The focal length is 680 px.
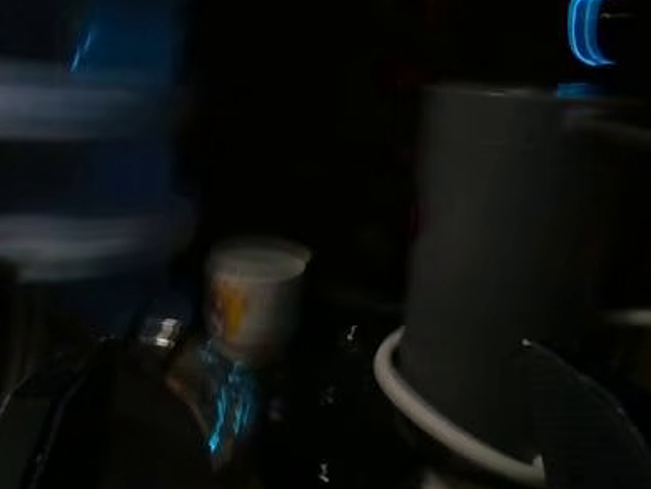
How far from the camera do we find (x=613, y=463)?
8.4 cm

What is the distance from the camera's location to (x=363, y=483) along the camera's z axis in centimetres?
42.5

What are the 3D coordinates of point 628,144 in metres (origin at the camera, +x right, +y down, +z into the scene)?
(0.149, -0.050, 0.353)

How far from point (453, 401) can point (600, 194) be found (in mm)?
149

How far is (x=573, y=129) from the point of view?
357 mm

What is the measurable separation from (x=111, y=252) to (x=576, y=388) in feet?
1.365

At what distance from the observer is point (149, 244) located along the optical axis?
1.598 feet

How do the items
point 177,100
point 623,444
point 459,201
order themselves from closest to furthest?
1. point 623,444
2. point 459,201
3. point 177,100

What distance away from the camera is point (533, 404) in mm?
106

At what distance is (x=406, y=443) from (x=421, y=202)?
166 millimetres

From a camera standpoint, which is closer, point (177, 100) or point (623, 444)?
point (623, 444)

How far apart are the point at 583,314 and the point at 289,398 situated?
0.212 m

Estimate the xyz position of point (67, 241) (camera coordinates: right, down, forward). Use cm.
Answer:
(-17.7, -0.3, 45.1)

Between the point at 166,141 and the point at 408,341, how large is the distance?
0.731 feet

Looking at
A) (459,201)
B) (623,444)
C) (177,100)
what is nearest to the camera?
(623,444)

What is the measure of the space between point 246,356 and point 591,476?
0.460 m

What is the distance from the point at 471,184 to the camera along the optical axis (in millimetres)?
391

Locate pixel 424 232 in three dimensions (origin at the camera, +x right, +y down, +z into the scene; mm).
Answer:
(59, -7, 423)

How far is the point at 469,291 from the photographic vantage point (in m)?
0.406

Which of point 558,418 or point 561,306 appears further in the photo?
point 561,306

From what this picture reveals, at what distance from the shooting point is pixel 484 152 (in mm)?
383

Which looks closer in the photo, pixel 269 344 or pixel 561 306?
pixel 561 306

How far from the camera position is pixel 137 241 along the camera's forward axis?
48.0cm
